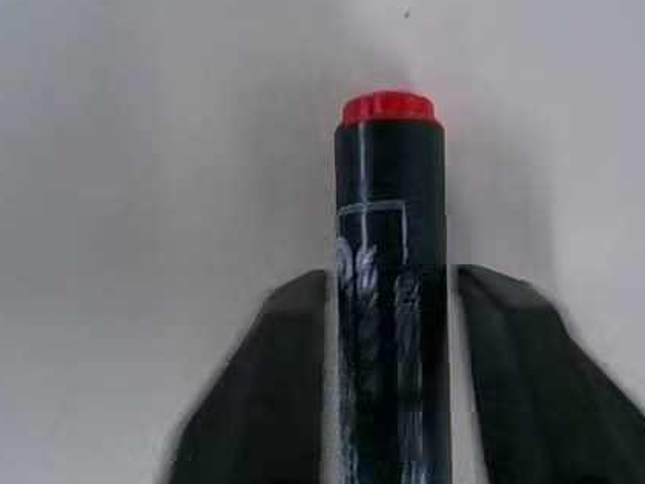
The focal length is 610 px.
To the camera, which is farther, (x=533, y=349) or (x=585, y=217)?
(x=585, y=217)

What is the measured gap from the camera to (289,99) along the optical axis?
0.367 feet

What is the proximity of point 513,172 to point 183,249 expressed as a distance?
61 millimetres

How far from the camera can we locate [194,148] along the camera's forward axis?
0.374 feet

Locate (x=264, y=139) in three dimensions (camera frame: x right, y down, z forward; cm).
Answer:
(-1.0, -1.9, 11.2)

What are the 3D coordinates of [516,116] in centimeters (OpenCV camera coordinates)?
(3.5, -2.3, 10.7)

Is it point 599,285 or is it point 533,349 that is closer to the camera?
point 533,349

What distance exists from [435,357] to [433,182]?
1.09 inches

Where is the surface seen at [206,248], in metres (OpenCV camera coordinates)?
(-0.021, 0.001, 0.112)

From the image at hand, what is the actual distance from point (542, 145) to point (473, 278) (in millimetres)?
34

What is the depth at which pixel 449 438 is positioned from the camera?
3.83 inches

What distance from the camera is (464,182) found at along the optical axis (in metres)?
0.107

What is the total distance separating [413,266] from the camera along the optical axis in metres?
0.092

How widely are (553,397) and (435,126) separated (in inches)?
1.98

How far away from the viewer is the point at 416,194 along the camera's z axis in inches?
3.70

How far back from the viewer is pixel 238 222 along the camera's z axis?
11.2 cm

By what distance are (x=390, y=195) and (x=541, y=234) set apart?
0.032m

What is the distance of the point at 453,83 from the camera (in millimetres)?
108

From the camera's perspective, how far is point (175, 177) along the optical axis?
0.114 m

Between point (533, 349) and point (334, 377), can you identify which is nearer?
point (533, 349)
